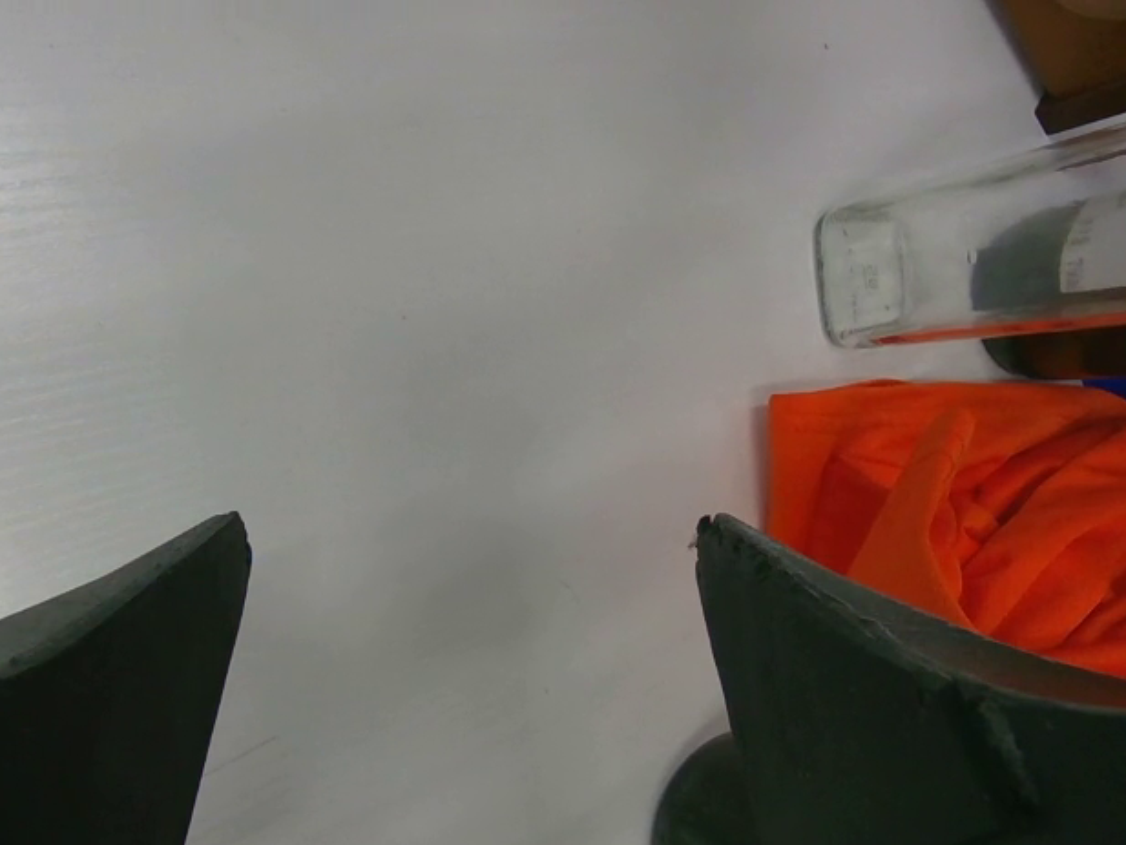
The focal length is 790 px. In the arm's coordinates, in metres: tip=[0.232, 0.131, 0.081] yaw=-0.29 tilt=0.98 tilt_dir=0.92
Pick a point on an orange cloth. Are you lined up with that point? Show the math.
Orange cloth: pixel (1042, 515)
Going straight down, the gripper lands at: (346, 504)
Error right in the picture: about 0.254 m
Error up in the picture: about -0.011 m
Picture right, in the arm's axes = (cos(yaw), sin(yaw)) = (cos(-0.29), sin(-0.29)) = (0.958, -0.286)
Picture up, in the arm's axes = (-sin(yaw), cos(yaw)) = (0.286, 0.958)
Move = error right * picture right + error up * picture up = 0.254 * (0.958, -0.286) + (-0.011) * (0.286, 0.958) = (0.240, -0.083) m
Target = tip + move = (0.232, 0.131) + (0.240, -0.083) = (0.472, 0.048) m
Length of the move = sqrt(0.240^2 + (-0.083)^2) = 0.254 m
Lined up (within 0.02 m)? 0.254 >= 0.02, so no
